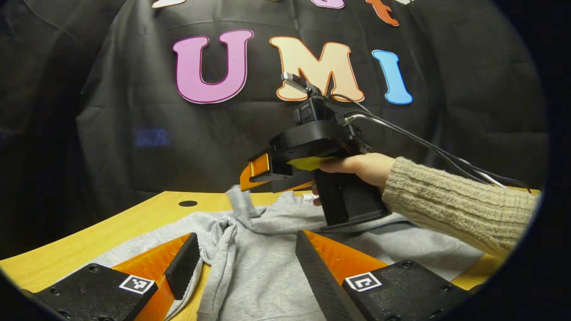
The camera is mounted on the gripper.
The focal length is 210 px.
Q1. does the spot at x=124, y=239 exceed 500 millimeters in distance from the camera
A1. No.

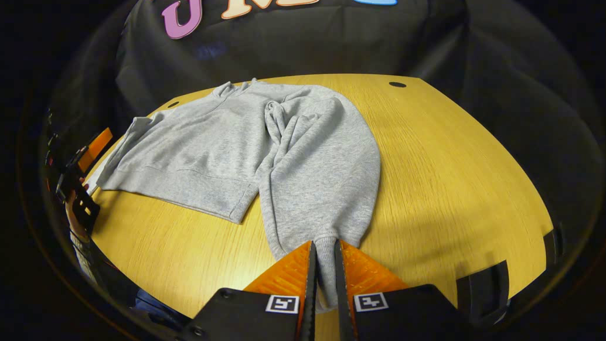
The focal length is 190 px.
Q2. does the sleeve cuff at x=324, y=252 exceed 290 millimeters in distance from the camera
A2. No.

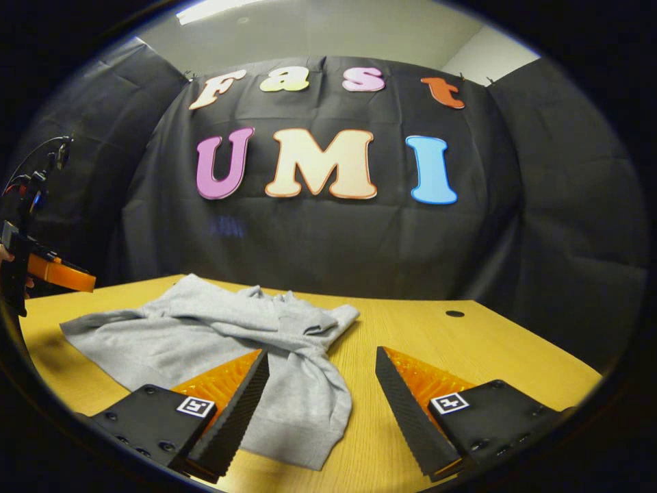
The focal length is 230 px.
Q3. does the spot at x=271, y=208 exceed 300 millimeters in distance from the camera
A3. Yes.

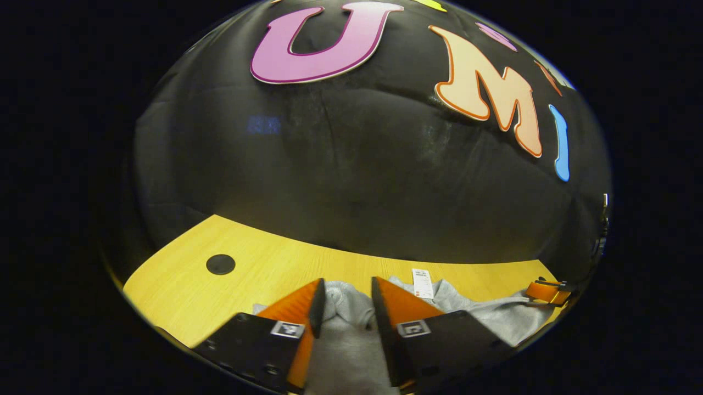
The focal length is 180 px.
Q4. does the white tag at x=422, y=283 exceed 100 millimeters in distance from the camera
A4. Yes.

